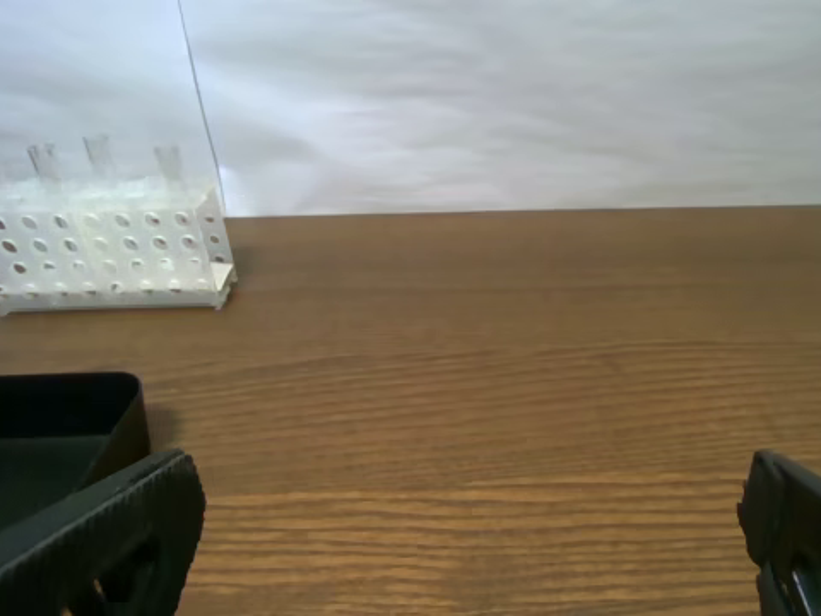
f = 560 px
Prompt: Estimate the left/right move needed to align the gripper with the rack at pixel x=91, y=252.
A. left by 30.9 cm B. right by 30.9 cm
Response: A

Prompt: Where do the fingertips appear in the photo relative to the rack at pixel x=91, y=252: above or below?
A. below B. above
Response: A

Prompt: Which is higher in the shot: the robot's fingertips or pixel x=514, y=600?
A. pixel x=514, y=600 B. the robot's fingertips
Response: B

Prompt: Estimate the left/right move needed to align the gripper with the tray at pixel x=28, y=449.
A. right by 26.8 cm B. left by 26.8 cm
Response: B

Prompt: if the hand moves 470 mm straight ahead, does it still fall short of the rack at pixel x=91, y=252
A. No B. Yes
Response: A

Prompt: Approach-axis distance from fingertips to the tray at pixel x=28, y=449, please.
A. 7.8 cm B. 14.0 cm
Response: B

